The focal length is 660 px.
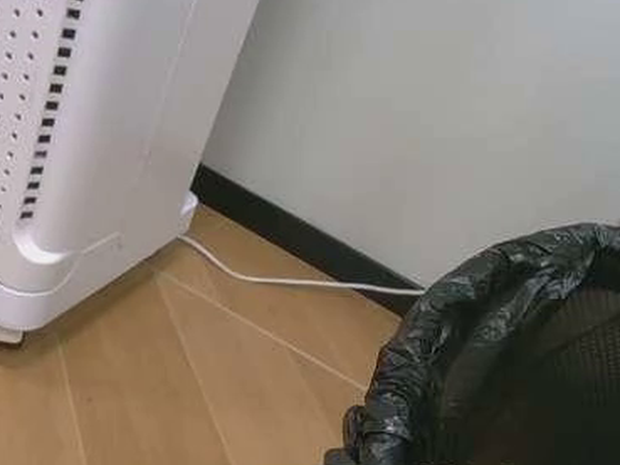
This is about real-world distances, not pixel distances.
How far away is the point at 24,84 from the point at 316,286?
577 mm

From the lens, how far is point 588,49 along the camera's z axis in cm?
85.7

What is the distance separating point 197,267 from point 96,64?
17.53 inches

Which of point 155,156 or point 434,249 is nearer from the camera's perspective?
point 155,156

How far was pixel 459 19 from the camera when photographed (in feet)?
2.949

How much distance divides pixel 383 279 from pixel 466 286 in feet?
2.714

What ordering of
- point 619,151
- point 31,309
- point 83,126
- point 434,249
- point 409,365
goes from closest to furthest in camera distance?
point 409,365, point 83,126, point 31,309, point 619,151, point 434,249

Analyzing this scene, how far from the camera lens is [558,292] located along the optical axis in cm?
22.0

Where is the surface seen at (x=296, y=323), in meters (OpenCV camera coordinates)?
(-0.018, 0.126, 0.901)

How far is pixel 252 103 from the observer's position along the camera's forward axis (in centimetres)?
102.3

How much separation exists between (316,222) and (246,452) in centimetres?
46.2

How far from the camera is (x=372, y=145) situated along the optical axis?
984 millimetres

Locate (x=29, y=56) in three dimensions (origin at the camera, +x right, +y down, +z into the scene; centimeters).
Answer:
(-20.3, -12.6, 50.4)

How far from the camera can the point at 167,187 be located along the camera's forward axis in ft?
2.423

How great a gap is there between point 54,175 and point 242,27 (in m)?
0.273

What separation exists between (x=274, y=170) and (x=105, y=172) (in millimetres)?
482

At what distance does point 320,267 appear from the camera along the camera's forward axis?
104.4 cm

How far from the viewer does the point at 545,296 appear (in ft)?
0.712

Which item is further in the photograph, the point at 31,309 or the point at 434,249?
the point at 434,249

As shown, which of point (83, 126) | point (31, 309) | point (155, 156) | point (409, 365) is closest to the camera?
point (409, 365)

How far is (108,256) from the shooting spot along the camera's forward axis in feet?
2.212

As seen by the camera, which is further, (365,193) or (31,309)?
(365,193)

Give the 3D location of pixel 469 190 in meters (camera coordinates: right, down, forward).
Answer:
(0.230, -0.059, 0.956)
